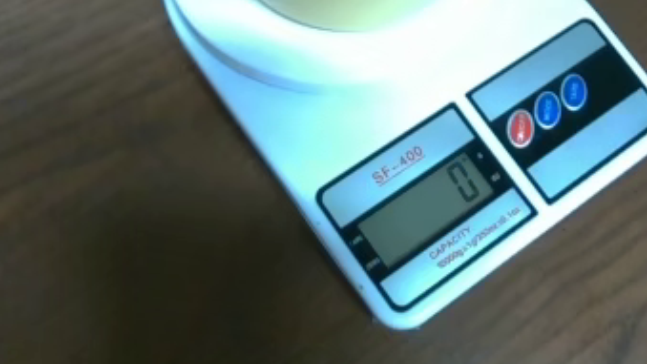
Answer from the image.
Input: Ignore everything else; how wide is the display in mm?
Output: 20 mm
